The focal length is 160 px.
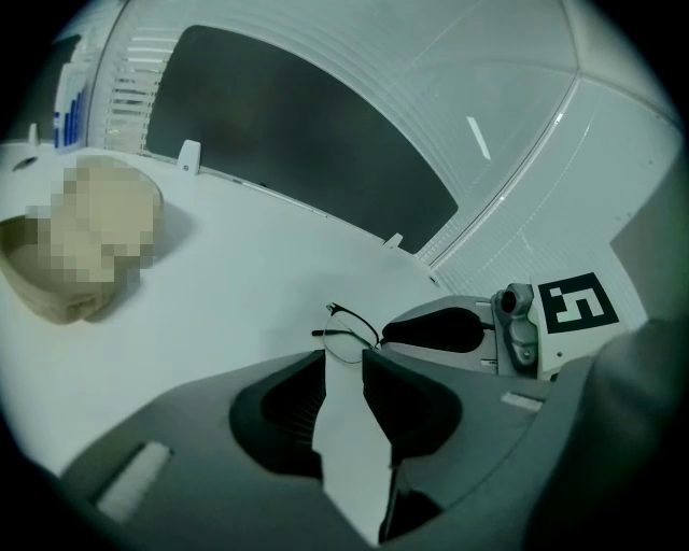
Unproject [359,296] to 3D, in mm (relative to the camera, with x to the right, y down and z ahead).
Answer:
(22, 37, 234)

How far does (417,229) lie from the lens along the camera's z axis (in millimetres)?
503

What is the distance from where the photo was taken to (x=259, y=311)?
0.136 metres

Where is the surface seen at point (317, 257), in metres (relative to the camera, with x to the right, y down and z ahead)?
(-0.040, -0.020, 0.243)

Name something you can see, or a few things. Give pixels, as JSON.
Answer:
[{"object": "glasses", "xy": [348, 327]}]

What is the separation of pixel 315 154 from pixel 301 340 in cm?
31.7

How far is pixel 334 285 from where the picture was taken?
220 millimetres

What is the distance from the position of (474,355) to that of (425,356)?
0.040 metres

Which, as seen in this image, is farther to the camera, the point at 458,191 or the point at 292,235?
the point at 458,191

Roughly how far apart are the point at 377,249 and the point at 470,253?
0.535 m

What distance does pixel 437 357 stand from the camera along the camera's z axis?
109mm

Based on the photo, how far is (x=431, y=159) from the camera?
37.8 centimetres

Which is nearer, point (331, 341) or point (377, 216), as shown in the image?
point (331, 341)

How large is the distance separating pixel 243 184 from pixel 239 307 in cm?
27.0

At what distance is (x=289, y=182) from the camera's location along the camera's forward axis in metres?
0.297

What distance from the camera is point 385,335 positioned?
0.150m

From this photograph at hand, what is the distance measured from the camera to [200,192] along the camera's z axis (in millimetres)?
192

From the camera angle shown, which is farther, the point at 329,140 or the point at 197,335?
the point at 329,140
